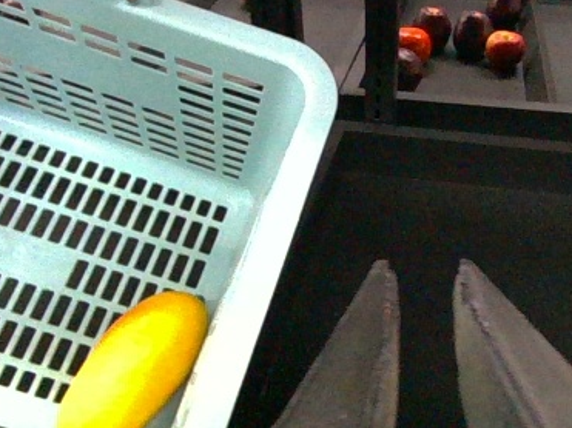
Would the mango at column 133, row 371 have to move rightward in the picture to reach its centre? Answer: Yes
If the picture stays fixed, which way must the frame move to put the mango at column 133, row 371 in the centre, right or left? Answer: Left
